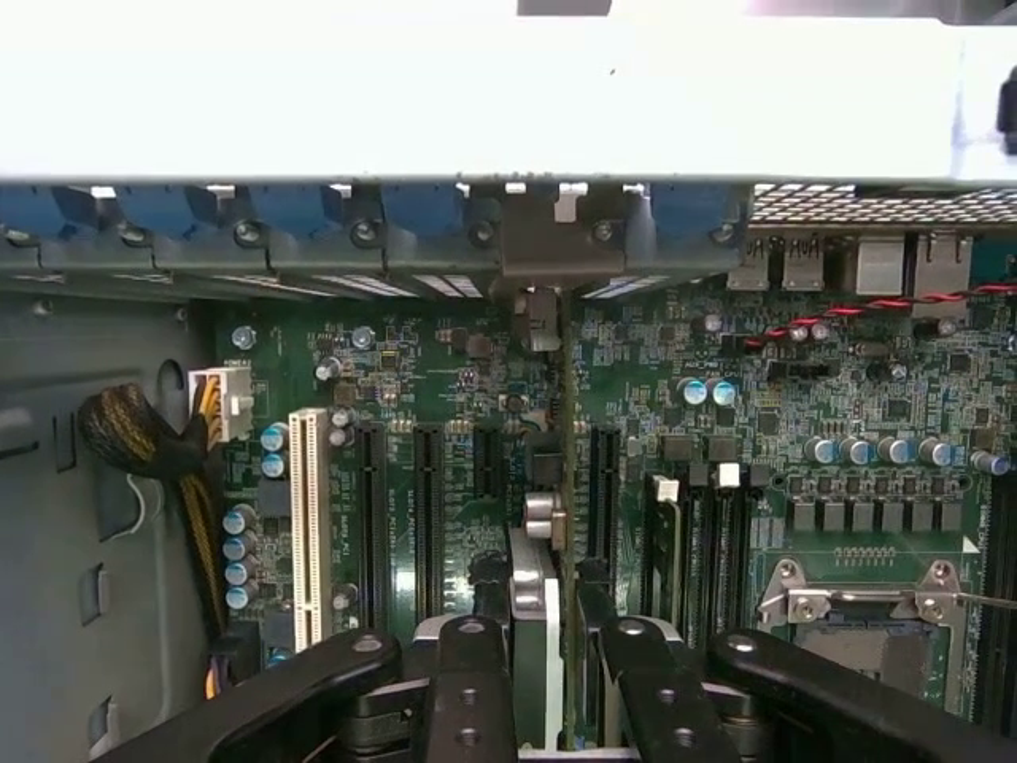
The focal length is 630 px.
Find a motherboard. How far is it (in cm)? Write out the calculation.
Pixel: (785, 485)
Endpoints: (226, 457), (989, 507)
Apparent size = sqrt((989 - 226)^2 + (507 - 457)^2) = 765 px
Physical size: about 27.2 cm
Distance = focal length * physical size / apparent size = 630 * 27.2 / 765 = 22.4 cm
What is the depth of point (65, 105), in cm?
6.5
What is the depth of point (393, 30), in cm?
6.4
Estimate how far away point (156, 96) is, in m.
0.065
